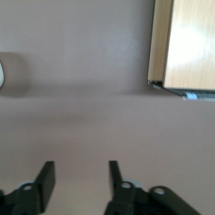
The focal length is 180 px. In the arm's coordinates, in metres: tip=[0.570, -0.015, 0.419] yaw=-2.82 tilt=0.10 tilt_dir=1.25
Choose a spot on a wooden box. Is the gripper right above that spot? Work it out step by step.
Wooden box: at (200, 42)
Going straight down, the gripper lands at: (99, 91)
Error right in the image ≈ 0.215 m
Error up in the image ≈ 0.124 m
Image right, in the arm's axes = (cos(yaw), sin(yaw)) = (cos(-2.82), sin(-2.82)) = (-0.949, -0.316)
Image up, in the arm's axes = (-sin(yaw), cos(yaw)) = (0.316, -0.949)
Move = error right · image right + error up · image up = 0.215 · (-0.949, -0.316) + 0.124 · (0.316, -0.949) = (-0.165, -0.186) m
Target = tip + move = (0.570, -0.015) + (-0.165, -0.186) = (0.405, -0.201) m
Length of the move = √((-0.165)² + (-0.186)²) = 0.249 m
Lined up (within 0.02 m)? 0.249 ≥ 0.02, so no
